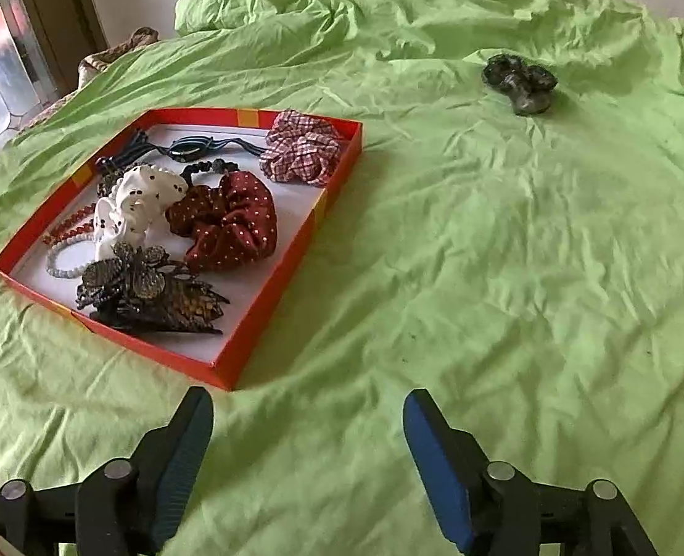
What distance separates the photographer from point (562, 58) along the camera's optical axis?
0.416 meters

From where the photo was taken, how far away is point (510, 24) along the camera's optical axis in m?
0.423

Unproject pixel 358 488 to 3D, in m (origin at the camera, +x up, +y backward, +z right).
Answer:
(-0.099, -0.160, 0.010)

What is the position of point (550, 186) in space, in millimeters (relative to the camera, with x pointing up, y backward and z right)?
(87, -312, 198)

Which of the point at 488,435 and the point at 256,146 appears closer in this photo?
the point at 488,435

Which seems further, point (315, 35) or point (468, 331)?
point (315, 35)

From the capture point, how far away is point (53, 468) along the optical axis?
0.153 meters

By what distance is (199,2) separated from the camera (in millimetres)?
576

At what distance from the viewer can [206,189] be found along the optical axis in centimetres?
27.6

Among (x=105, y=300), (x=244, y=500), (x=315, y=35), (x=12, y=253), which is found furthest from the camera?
(x=315, y=35)

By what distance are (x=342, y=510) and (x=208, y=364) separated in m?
0.097

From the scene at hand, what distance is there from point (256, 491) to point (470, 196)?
0.266 m

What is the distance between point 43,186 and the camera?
0.347m

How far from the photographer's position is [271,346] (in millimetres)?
216

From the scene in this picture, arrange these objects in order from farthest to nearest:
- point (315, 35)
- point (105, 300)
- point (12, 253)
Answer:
point (315, 35) → point (12, 253) → point (105, 300)

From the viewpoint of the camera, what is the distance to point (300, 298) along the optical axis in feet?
0.784

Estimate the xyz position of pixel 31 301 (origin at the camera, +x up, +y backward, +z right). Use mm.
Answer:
(-17, -238, -258)

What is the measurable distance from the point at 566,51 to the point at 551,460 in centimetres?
54.9

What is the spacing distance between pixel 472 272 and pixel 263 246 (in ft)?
0.461

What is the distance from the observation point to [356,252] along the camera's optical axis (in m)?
0.264

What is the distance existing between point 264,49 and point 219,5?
211mm

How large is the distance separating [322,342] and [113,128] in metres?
0.430

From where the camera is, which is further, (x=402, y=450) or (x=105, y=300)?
(x=105, y=300)
